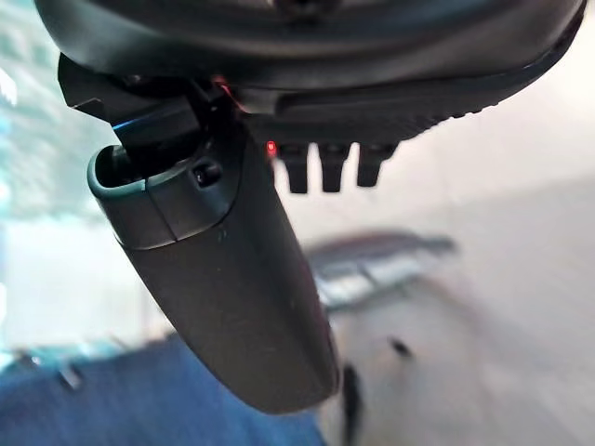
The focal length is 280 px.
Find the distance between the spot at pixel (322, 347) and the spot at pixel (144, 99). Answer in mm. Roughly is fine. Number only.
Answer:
70
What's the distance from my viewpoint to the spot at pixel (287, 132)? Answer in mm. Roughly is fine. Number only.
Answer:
75
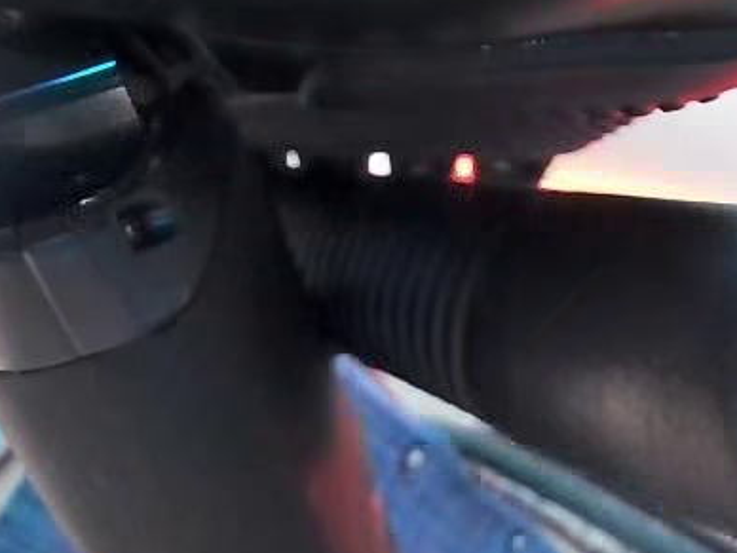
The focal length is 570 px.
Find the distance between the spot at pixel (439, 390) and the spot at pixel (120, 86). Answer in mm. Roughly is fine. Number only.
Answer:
43
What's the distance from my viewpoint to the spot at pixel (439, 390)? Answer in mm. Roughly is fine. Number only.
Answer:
61
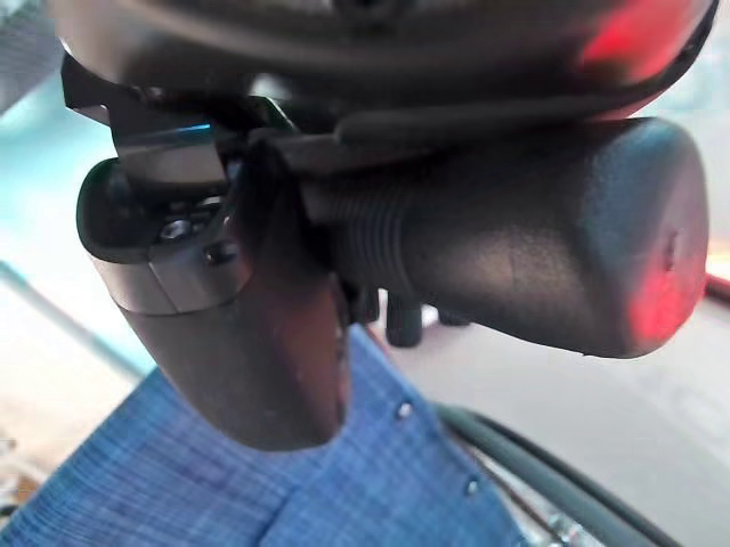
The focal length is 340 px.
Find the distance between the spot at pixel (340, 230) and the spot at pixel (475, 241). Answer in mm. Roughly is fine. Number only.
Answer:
26
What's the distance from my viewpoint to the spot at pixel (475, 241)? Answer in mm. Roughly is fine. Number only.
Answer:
53
